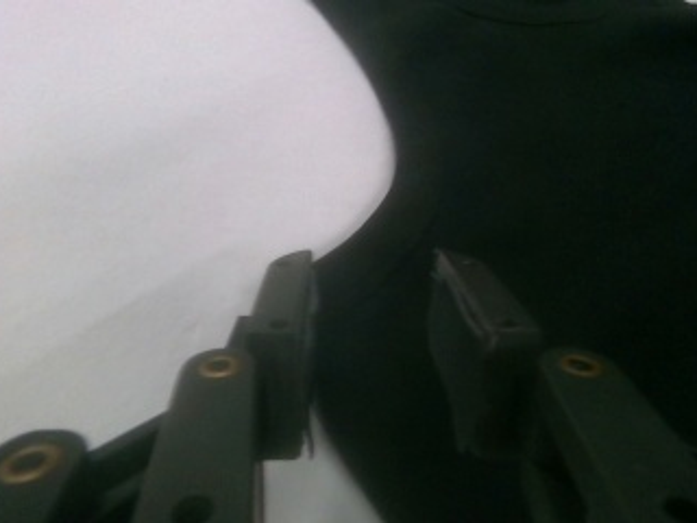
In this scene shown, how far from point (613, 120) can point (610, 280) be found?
0.085 metres

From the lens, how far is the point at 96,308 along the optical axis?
124 millimetres

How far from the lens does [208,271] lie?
0.448 ft

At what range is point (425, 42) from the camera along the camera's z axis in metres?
0.210

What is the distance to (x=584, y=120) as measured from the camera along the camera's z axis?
212 millimetres

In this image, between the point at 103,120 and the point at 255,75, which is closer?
the point at 103,120

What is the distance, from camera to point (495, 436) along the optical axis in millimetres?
79

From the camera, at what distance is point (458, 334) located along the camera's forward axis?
8.7cm

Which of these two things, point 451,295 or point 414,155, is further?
point 414,155

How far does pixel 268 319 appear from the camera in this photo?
0.263ft

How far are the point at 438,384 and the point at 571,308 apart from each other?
63mm

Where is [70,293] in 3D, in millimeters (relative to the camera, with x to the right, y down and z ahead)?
(-76, 9, 124)

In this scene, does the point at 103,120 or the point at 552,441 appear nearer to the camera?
the point at 552,441

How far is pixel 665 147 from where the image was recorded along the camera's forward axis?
0.213 metres

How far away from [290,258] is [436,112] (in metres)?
0.114

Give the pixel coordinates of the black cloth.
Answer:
[608, 164]

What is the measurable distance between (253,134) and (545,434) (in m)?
0.134

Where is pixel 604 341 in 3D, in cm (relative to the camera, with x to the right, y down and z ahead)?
(8.2, 2.6, 15.6)
